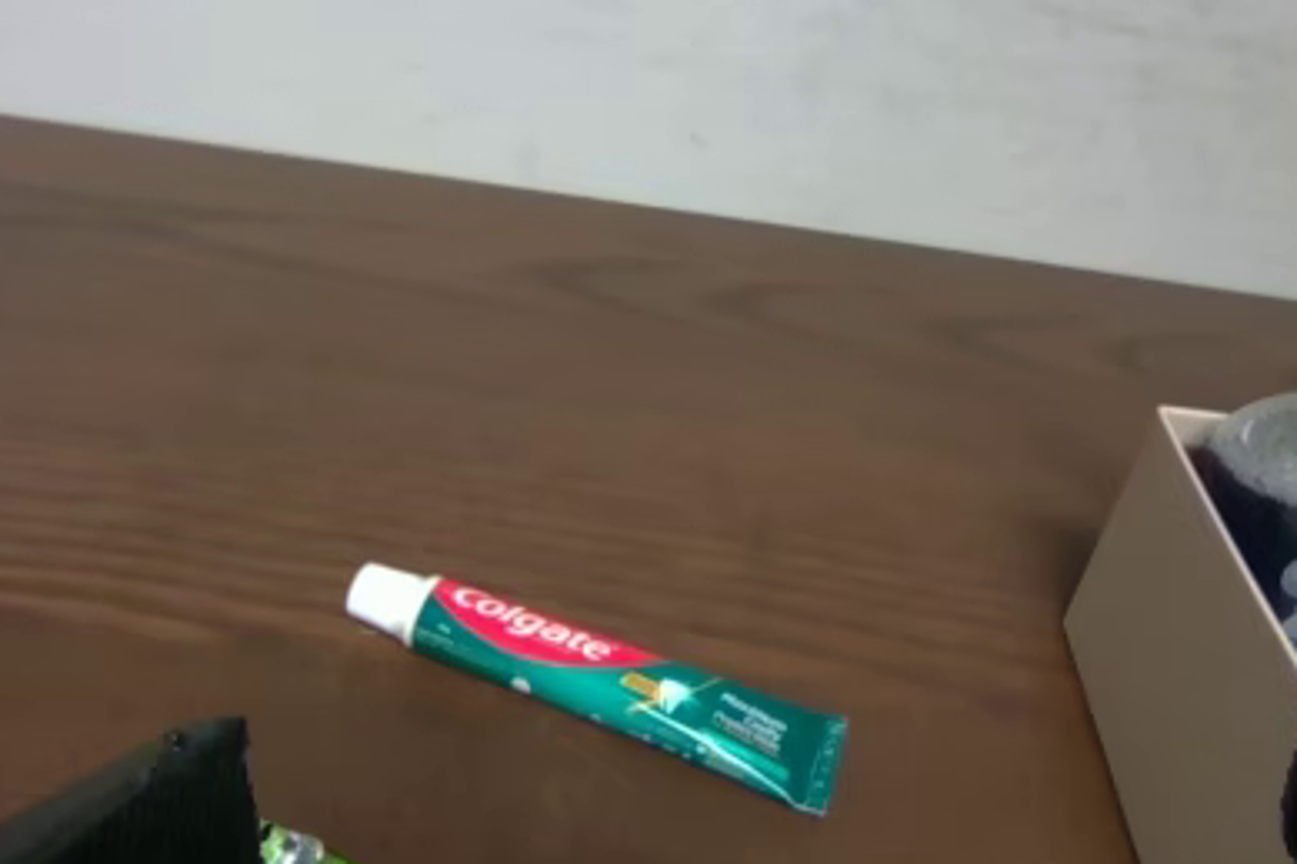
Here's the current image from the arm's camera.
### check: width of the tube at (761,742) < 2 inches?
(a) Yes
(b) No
a

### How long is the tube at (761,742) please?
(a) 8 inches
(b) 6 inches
b

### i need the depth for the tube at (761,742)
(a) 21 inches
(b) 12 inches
b

